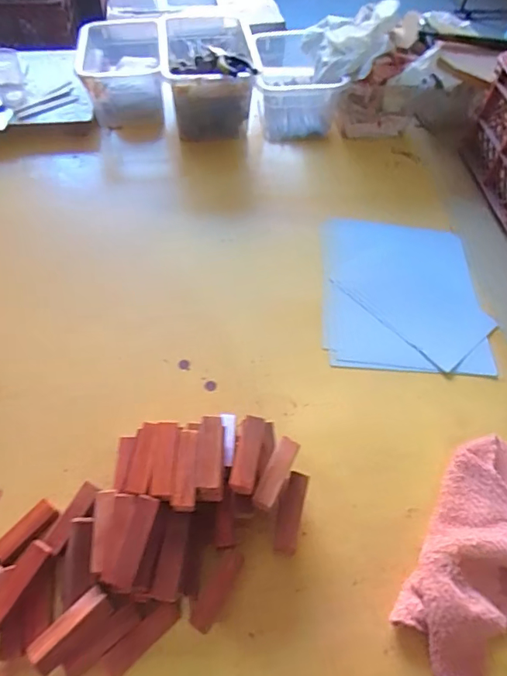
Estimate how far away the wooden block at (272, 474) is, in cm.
48.6
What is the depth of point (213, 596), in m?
0.469
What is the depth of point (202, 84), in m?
0.899
